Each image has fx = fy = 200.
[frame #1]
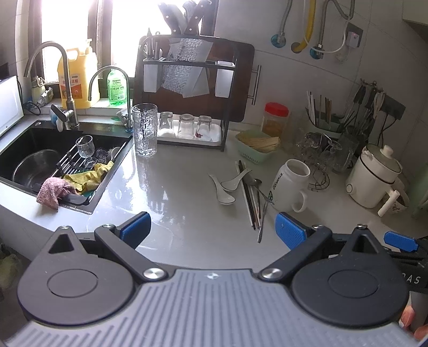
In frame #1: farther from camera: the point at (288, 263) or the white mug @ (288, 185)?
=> The white mug @ (288, 185).
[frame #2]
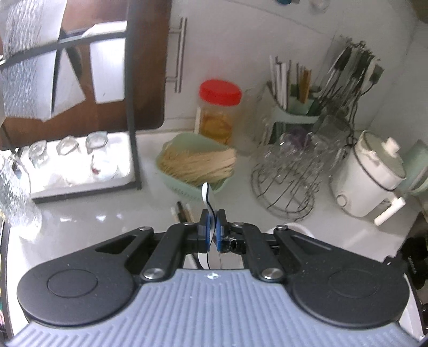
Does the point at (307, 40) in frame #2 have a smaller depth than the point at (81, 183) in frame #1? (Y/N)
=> Y.
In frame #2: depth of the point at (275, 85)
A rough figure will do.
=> 43 centimetres.
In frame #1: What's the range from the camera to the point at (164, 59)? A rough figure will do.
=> 53 centimetres.
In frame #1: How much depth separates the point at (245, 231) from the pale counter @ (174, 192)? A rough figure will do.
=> 7 centimetres.
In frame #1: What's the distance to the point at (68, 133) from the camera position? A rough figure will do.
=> 73 centimetres.
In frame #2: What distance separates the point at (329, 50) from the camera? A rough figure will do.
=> 46 centimetres.
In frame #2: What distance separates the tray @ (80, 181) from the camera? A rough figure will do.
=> 34 centimetres.
